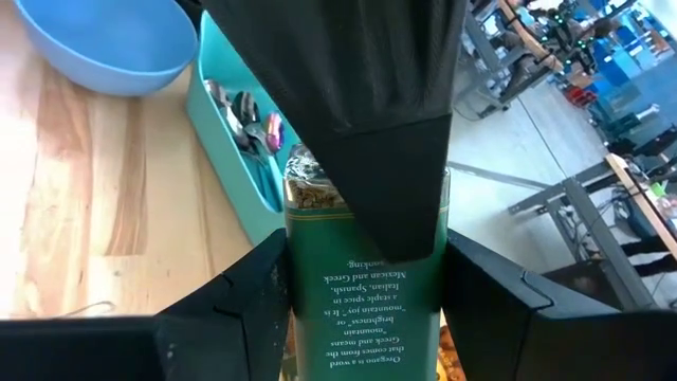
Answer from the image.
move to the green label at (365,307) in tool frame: 0.1 inches left; 0.2 inches down; 0.9 inches back.
